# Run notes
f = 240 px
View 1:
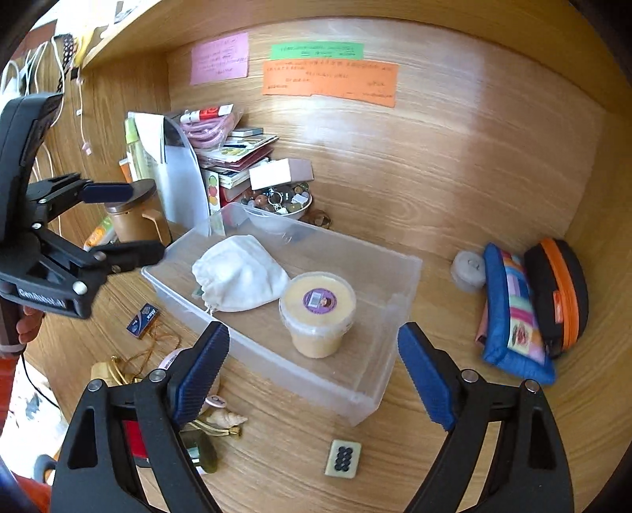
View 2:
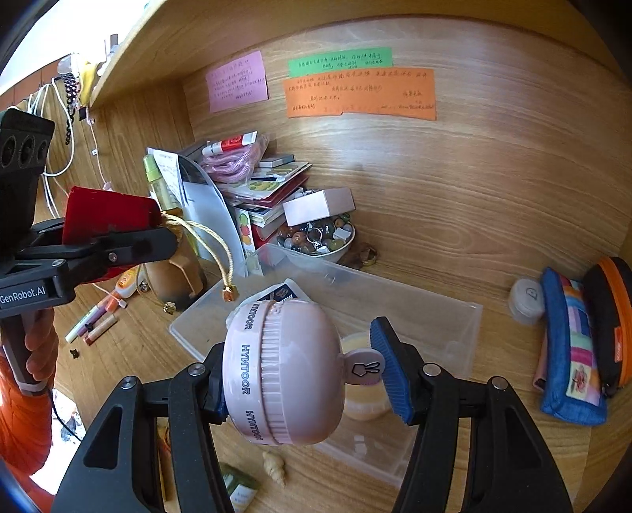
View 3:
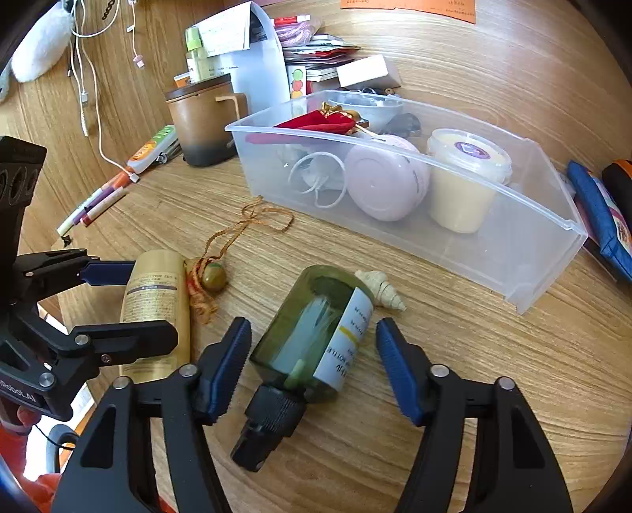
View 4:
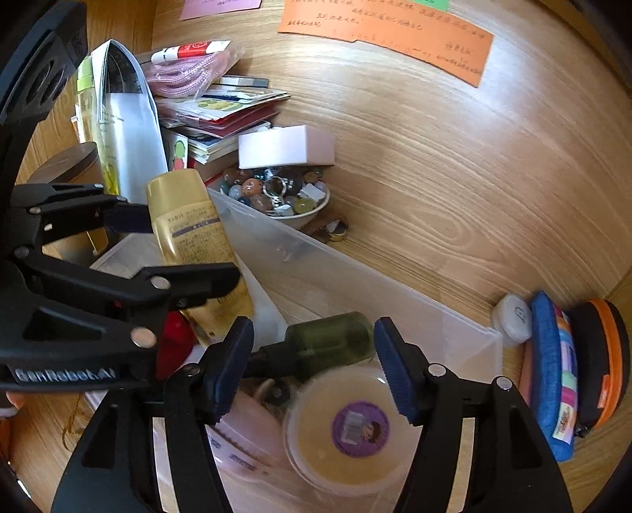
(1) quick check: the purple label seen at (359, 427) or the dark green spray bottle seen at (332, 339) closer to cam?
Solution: the purple label
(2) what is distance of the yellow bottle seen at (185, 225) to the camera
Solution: 12.1 cm
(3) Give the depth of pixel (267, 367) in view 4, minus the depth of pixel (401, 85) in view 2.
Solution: -7.6 cm
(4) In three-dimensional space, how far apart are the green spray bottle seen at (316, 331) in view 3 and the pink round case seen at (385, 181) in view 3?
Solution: 9.3 cm
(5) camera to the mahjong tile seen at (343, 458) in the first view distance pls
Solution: 14.9 cm
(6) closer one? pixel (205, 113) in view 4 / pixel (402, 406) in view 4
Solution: pixel (402, 406) in view 4
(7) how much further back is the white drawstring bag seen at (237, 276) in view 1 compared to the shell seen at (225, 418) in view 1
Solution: 8.8 cm
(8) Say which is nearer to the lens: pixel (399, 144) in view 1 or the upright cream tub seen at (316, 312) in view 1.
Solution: the upright cream tub seen at (316, 312) in view 1
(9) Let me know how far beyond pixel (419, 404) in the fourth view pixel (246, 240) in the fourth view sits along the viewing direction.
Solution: 13.4 cm
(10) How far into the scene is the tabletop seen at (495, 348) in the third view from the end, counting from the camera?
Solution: 21.3 cm
